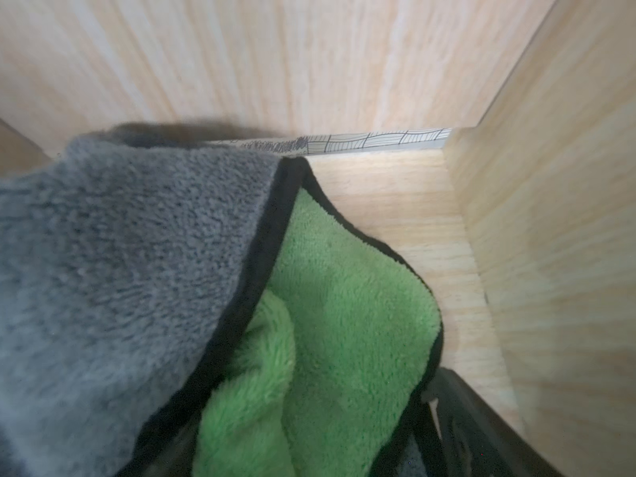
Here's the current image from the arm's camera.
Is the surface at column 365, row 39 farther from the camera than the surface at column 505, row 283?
No.
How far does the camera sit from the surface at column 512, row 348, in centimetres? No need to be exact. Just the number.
11
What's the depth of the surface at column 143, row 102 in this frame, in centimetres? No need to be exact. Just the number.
10
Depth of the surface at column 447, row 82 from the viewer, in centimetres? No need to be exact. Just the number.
10
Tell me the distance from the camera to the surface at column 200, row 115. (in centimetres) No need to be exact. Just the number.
11
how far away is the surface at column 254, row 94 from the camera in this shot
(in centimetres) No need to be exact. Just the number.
10
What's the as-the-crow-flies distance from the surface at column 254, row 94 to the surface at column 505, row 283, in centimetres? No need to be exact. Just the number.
13
